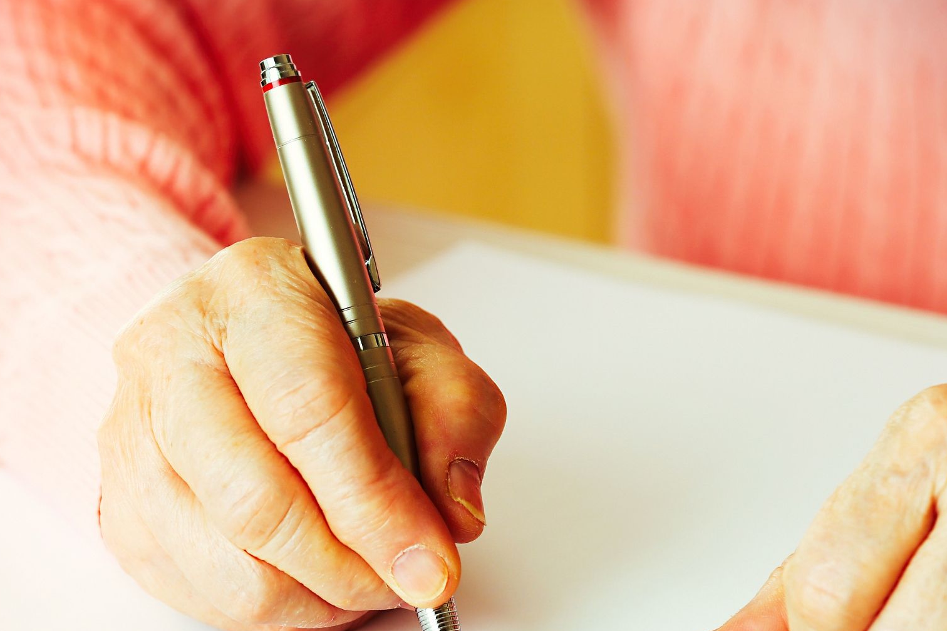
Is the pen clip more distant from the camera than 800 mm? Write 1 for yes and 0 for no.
0

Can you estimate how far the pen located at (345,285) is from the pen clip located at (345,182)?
About 22 mm apart.

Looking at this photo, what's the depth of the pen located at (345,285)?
Looks like 331 mm.

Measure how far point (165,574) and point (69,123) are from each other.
I get 166 mm.

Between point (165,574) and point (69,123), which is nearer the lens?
Point (165,574).

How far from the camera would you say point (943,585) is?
Around 296 mm.

